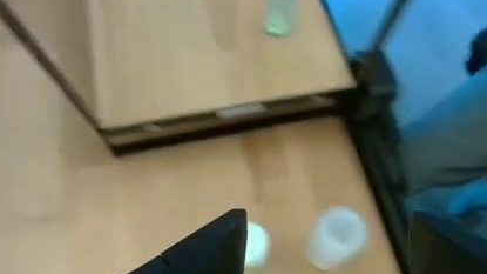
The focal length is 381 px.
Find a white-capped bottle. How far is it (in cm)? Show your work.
Pixel: (257, 246)
Edges: (256, 265), (260, 223)
Size in pixels = sqrt((260 - 256)**2 + (265 - 223)**2) = 42 px
Physical size ~ 2.7 cm
Distance from the camera = focal length * physical size / size in pixels = 381 * 2.7 / 42 = 24.5 cm
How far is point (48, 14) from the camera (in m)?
0.358
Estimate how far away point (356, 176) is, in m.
0.334
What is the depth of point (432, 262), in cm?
9.0
